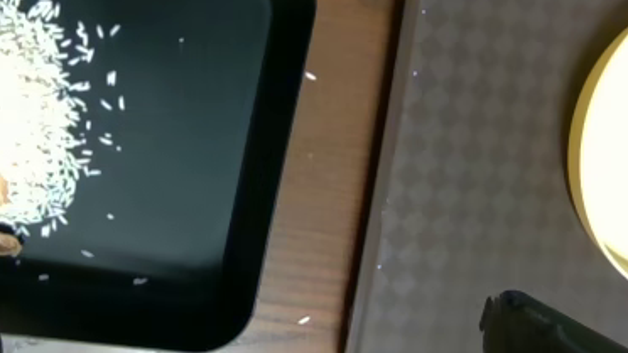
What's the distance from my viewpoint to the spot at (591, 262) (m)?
0.36 m.
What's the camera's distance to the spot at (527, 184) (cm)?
34 cm.
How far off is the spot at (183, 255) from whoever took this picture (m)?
0.28 m.
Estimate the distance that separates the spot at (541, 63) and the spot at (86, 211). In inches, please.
10 in.
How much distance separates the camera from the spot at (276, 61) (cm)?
28 cm.
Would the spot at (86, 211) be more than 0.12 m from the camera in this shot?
Yes.
